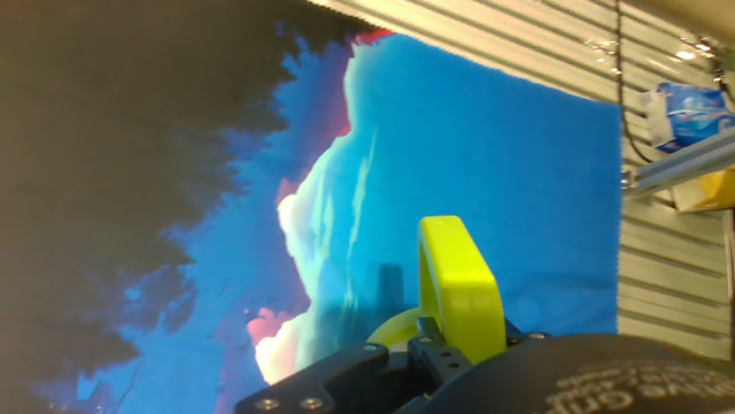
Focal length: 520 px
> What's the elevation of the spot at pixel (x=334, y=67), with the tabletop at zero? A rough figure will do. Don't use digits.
zero centimetres
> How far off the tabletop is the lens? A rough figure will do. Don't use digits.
fifty-five centimetres
